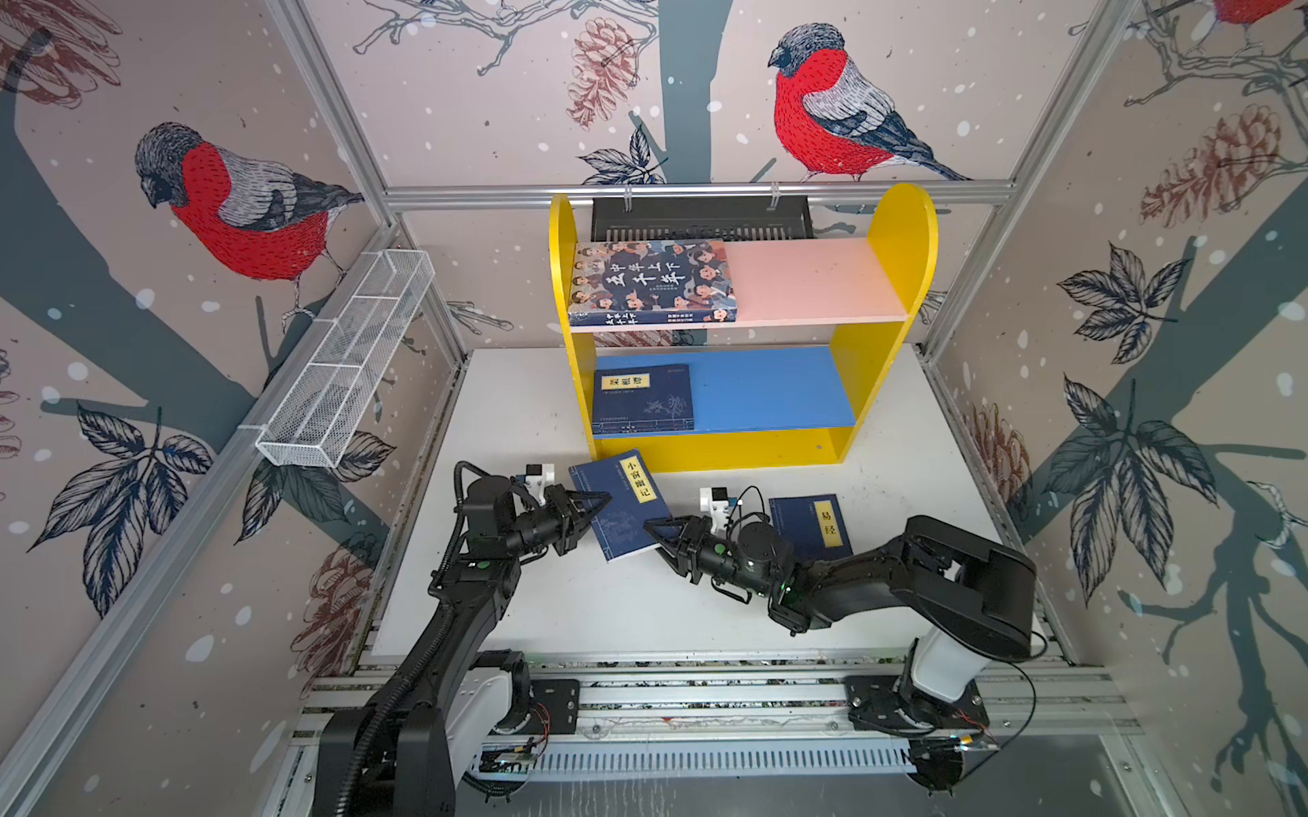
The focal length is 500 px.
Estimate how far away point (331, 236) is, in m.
0.831
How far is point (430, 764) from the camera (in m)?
0.404
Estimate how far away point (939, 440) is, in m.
1.080
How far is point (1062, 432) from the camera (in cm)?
82.4
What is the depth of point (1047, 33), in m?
0.766
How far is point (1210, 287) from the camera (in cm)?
59.7
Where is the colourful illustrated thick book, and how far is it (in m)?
(616, 282), 0.723 m
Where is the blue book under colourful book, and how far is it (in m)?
(635, 399), 0.928 m
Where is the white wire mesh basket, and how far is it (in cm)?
(310, 424), 70.6 cm
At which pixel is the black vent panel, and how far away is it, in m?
(648, 219), 0.955 m
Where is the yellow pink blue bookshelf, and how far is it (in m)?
(813, 334), 1.252 m
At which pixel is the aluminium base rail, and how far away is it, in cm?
(644, 721), 73.5 cm
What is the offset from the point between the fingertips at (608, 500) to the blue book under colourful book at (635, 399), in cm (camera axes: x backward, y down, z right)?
-12.6, -16.1, 3.4
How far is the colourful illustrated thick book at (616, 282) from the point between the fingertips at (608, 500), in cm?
34.5
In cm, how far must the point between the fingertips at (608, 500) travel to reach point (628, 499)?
3.2
